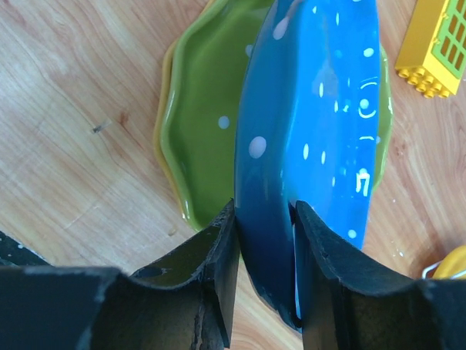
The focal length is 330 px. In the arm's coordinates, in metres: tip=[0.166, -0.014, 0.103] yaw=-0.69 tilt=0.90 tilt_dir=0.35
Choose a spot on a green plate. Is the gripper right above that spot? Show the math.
Green plate: pixel (196, 129)
Spot straight below the gripper: (212, 185)
Gap right in the image ≈ -0.009 m
Gap up in the image ≈ 0.033 m
Image right, in the arm's axes = (cos(yaw), sin(yaw)) = (cos(-0.69), sin(-0.69)) = (0.771, -0.637)
Image up, in the arm's axes = (-sin(yaw), cos(yaw)) = (0.637, 0.771)
Move = gap right × image right + gap up × image up = -0.009 × (0.771, -0.637) + 0.033 × (0.637, 0.771) = (0.014, 0.031) m
New position = tip + move = (0.166, -0.014) + (0.014, 0.031) = (0.180, 0.017) m
Length of the move = √(0.014² + 0.031²) = 0.034 m
Lined up (within 0.02 m)? 0.034 ≥ 0.02, so no
